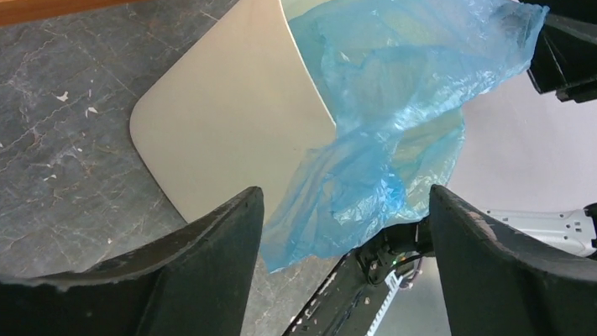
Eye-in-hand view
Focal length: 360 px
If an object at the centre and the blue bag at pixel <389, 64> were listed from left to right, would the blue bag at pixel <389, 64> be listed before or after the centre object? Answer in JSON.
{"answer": "after"}
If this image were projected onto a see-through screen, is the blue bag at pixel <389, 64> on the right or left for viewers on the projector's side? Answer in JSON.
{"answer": "right"}
